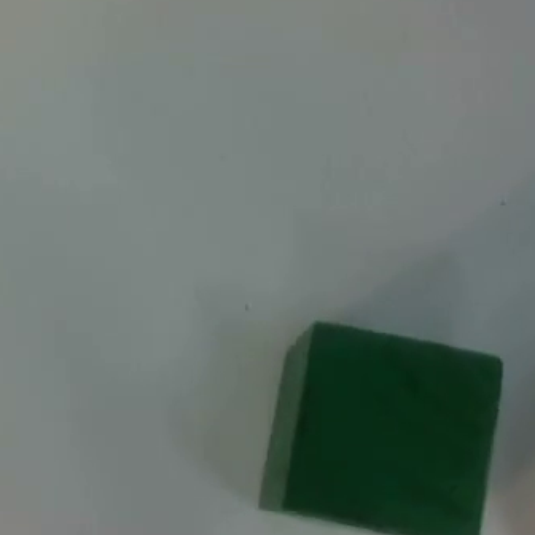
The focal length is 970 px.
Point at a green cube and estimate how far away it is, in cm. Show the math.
Position in the image: (386, 419)
Edges: (366, 527), (404, 338)
Size in pixels = √((404 − 366)² + (527 − 338)²) = 193 px
Actual size ≈ 4.8 cm
Distance = focal length × actual size ÷ size in pixels = 970 × 4.8 ÷ 193 = 24.1 cm
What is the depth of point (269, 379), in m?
0.295
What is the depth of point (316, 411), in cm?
24.1
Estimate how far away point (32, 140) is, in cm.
31.1
